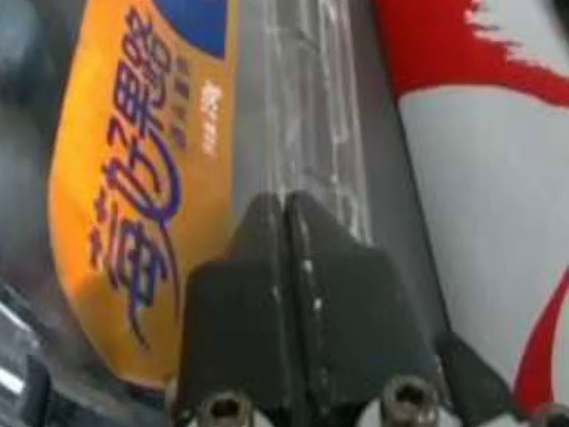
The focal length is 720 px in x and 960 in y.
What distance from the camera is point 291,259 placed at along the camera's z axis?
126mm

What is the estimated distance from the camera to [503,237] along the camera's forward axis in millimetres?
289

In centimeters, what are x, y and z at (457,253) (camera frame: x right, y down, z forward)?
(6.9, 1.2, 30.3)

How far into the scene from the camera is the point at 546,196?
281mm

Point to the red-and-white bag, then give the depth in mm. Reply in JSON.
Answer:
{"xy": [521, 209], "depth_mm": 286}

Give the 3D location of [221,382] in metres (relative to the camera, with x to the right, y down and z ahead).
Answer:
(-0.010, 0.018, 0.103)

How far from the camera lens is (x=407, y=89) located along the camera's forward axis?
13.41 inches

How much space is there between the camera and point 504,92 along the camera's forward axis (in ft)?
0.997

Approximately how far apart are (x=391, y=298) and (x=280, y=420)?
0.087 feet

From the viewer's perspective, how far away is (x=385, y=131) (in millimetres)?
320

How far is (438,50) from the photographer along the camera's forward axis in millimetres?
333

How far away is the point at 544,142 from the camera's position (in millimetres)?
287
